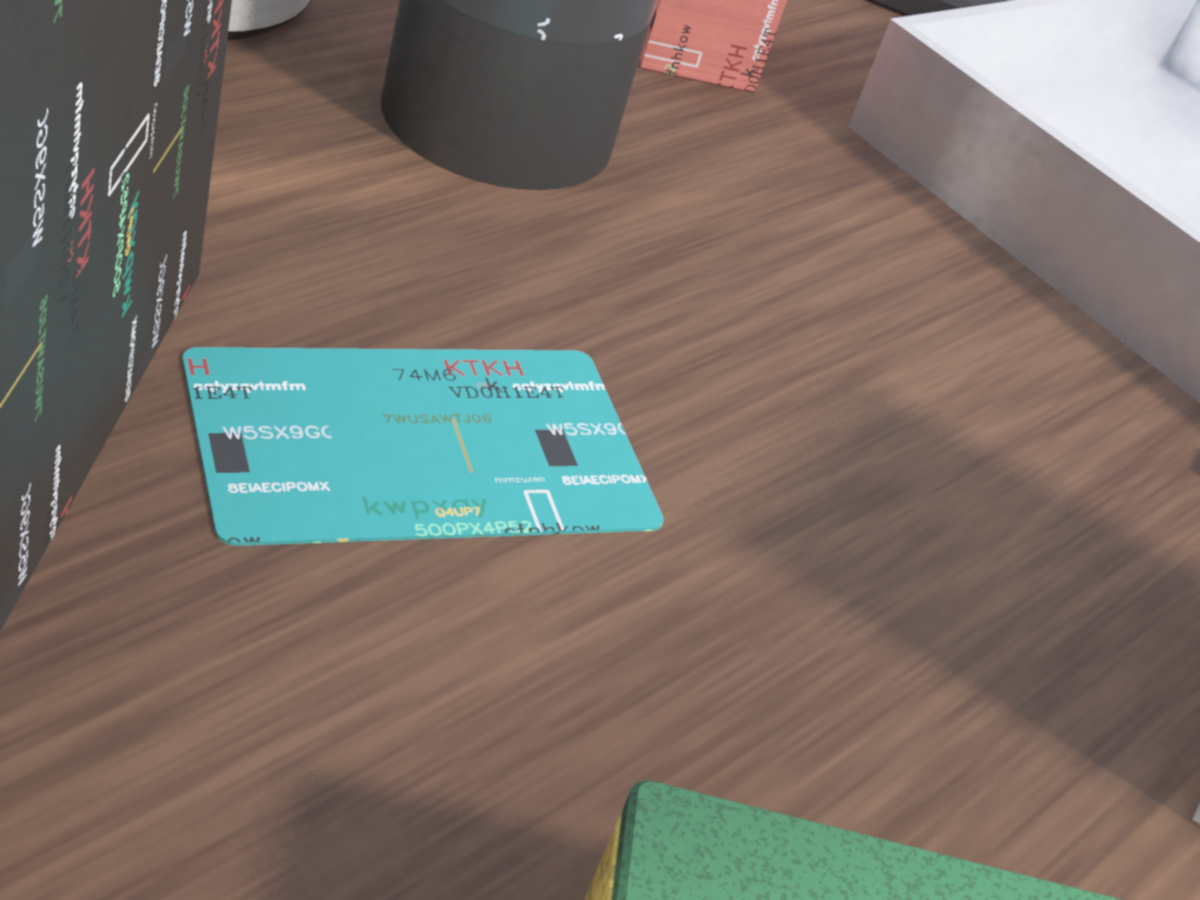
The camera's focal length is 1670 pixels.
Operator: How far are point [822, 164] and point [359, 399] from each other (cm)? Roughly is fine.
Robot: 18 cm
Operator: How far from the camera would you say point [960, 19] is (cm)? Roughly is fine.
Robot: 47 cm
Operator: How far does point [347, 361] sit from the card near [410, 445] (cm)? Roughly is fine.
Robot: 3 cm
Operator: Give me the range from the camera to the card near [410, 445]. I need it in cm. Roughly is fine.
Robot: 32 cm
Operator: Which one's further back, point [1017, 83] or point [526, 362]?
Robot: point [1017, 83]
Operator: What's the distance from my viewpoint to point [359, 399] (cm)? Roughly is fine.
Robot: 33 cm
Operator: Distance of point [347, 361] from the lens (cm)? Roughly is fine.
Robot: 34 cm
